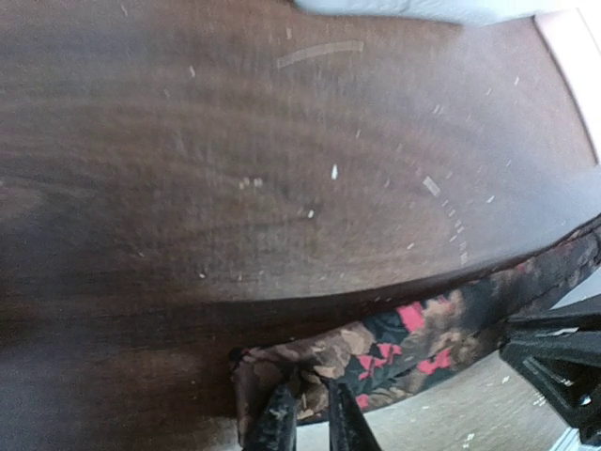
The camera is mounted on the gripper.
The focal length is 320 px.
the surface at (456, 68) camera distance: 186 mm.
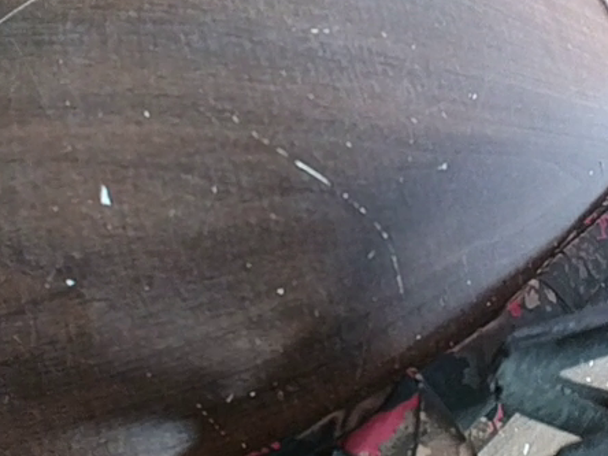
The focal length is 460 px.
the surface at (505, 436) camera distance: 167 mm.
